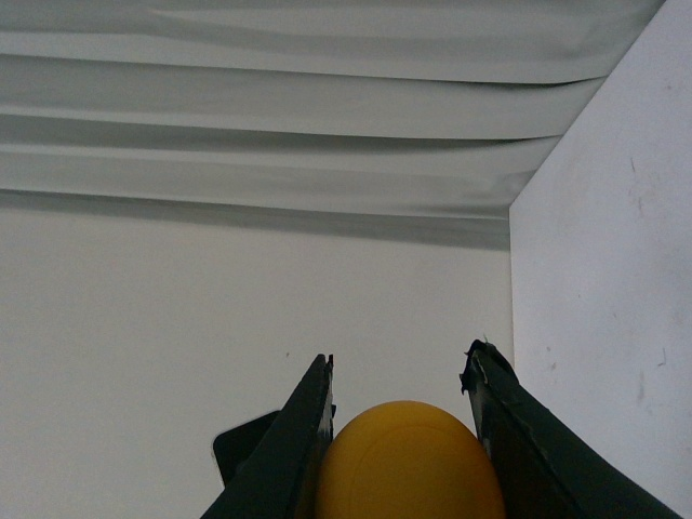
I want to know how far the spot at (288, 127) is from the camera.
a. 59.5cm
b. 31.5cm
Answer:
a
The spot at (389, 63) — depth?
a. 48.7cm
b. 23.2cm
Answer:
a
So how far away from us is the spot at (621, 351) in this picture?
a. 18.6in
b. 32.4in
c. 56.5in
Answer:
a
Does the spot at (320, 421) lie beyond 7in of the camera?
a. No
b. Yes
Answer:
a
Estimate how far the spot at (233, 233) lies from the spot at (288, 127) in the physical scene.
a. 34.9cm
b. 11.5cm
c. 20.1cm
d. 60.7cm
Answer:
a
